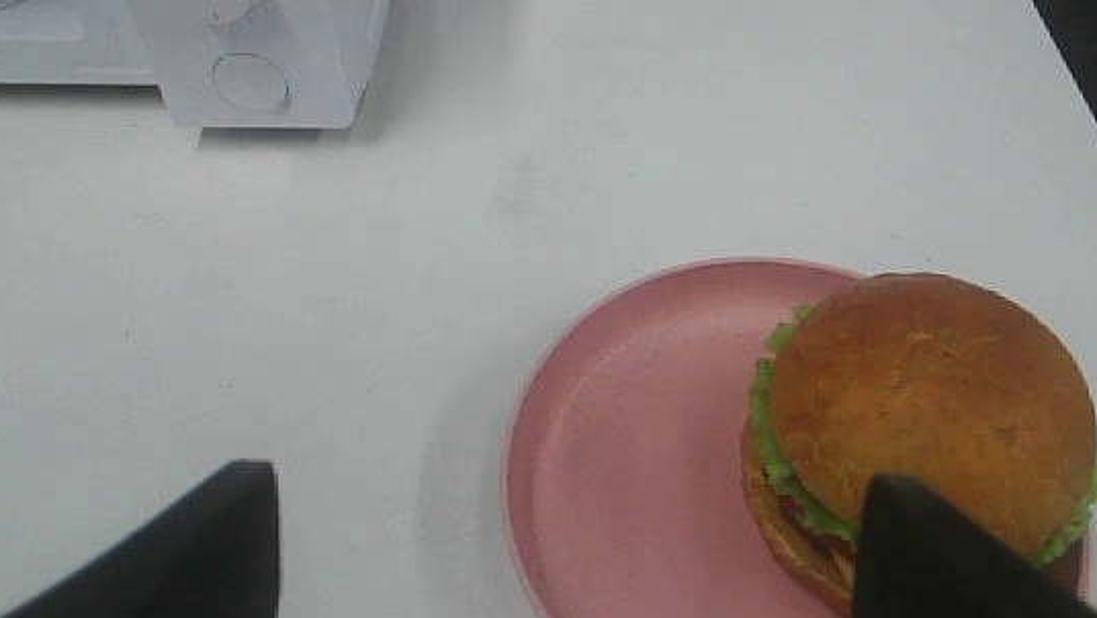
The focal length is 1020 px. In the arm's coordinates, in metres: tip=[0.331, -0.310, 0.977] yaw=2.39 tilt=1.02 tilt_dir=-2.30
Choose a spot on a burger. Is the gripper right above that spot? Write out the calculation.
Burger: at (924, 430)
Going straight down, the gripper lands: below the image
Offset right in the image ≈ 0.100 m
Offset up in the image ≈ 0.099 m
Image right, in the arm's axes = (cos(yaw), sin(yaw)) = (cos(2.39), sin(2.39)) = (-0.731, 0.683)
Image up, in the arm's axes = (-sin(yaw), cos(yaw)) = (-0.683, -0.731)
Move = offset right * image right + offset up * image up = 0.100 * (-0.731, 0.683) + 0.099 * (-0.683, -0.731) = (-0.141, -0.004) m
New position = tip + move = (0.331, -0.310) + (-0.141, -0.004) = (0.190, -0.314) m
Length of the move = sqrt((-0.141)^2 + (-0.004)^2) = 0.141 m
Lined up (within 0.02 m)? 0.141 >= 0.02, so no
